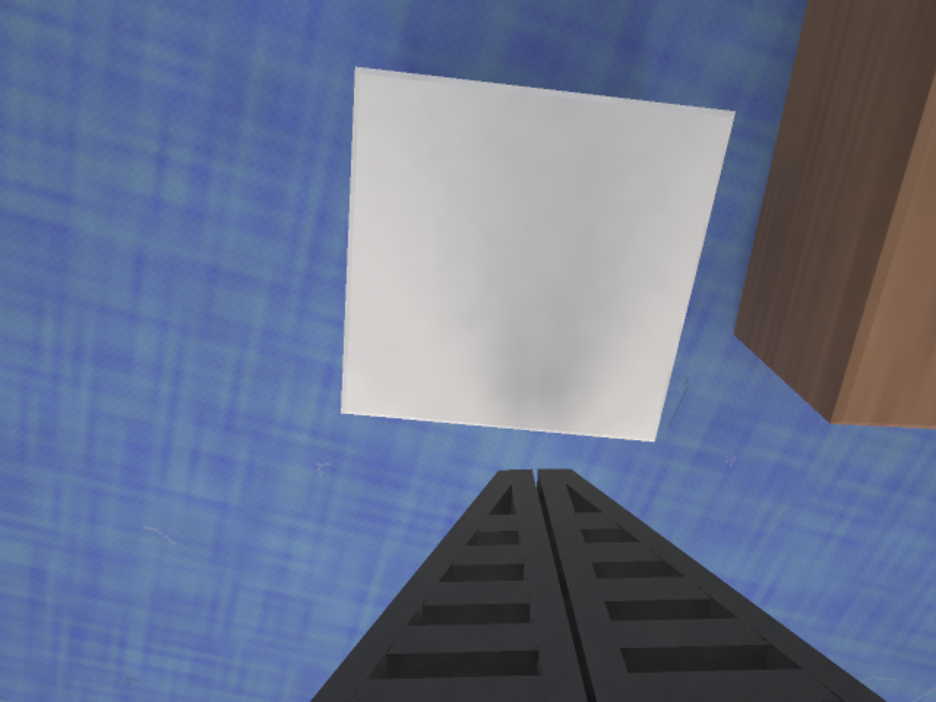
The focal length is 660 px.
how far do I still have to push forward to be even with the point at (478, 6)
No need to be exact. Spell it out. Five centimetres
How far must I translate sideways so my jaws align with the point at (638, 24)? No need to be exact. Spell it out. Right two centimetres
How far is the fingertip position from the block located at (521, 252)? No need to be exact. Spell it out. Three centimetres
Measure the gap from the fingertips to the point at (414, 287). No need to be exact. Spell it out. Three centimetres
